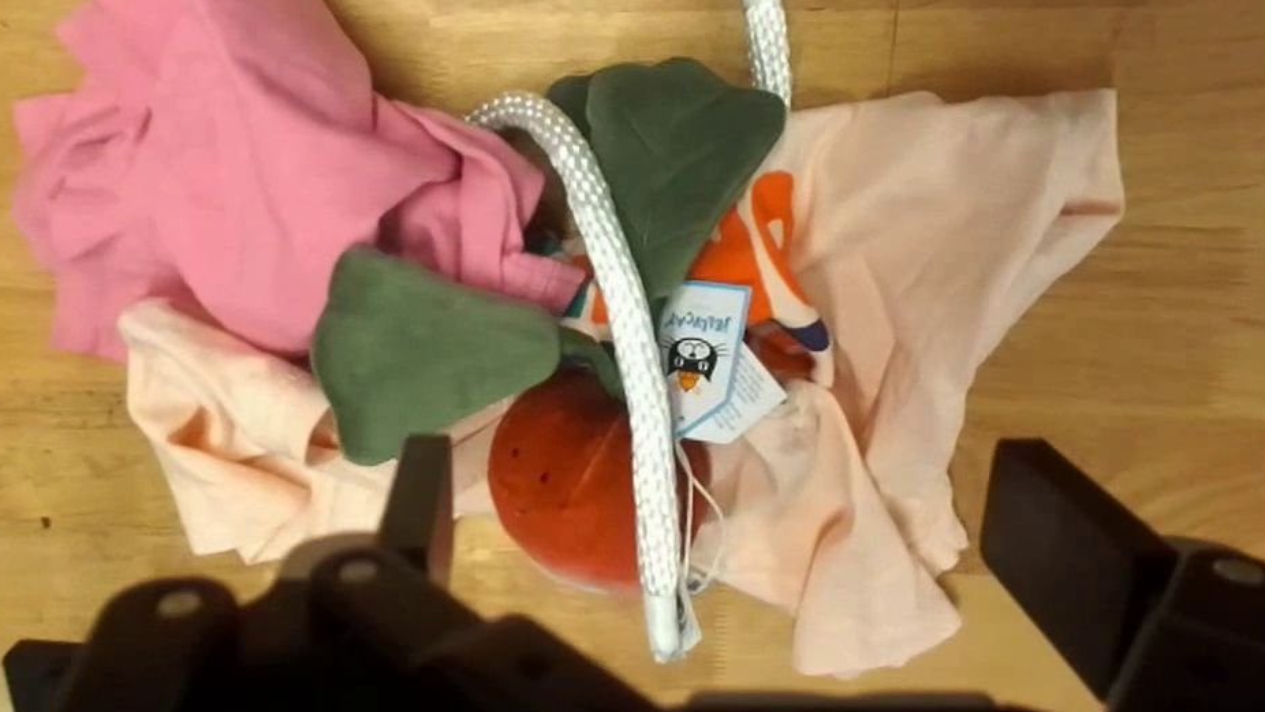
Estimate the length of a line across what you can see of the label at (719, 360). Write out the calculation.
Real span: about 5.4 cm
Endpoints: (706, 281), (733, 439)
Span in pixels = sqrt((733 - 706)^2 + (439 - 281)^2) = 160 px
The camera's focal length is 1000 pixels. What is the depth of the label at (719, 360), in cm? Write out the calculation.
Depth = focal length * real span / span in pixels = 1000 * 5.4 / 160 = 33.8 cm
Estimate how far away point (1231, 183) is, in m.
0.359
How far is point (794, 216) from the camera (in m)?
0.359
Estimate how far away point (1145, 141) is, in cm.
35.7
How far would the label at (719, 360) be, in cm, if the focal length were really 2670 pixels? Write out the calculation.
Depth = focal length * real span / span in pixels = 2670 * 5.4 / 160 = 90.1 cm
